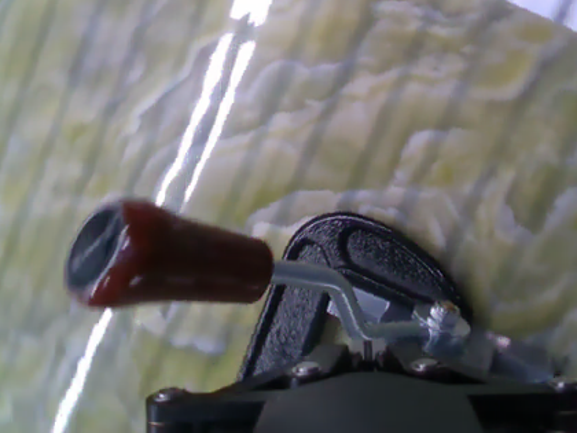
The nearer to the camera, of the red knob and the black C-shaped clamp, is the red knob.
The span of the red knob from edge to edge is 3.5 cm.
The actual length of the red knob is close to 7.7 cm.
